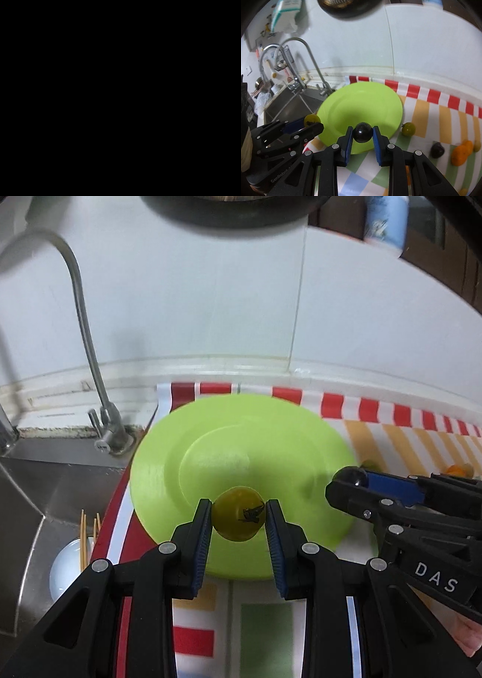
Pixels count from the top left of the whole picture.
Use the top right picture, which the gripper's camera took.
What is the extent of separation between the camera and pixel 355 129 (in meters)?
0.116

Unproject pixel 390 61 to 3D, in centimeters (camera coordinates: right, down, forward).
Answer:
(8.0, -12.1, 23.9)

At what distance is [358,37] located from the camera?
22.5 cm

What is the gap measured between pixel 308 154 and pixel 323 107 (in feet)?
0.673

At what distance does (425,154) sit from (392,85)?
0.681 feet

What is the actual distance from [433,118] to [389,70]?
0.601 ft

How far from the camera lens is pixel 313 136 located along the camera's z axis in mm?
111

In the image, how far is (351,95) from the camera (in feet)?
0.916

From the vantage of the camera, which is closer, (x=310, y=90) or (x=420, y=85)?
(x=420, y=85)

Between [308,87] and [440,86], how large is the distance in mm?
603

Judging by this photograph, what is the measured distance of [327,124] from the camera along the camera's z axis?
216mm

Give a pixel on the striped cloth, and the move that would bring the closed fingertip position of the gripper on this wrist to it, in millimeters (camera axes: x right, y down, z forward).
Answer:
(429,120), offset (153, 2, 43)

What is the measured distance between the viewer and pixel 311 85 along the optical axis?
0.455 metres

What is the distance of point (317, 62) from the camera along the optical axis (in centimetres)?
39.5

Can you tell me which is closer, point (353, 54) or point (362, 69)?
point (353, 54)

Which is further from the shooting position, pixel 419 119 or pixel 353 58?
pixel 353 58

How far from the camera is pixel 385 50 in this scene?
0.221 m

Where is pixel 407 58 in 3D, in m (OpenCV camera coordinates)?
(0.119, -0.122, 0.206)

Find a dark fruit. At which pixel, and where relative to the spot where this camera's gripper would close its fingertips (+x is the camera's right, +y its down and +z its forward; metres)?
(362, 134), offset (-0.001, 0.001, -0.020)
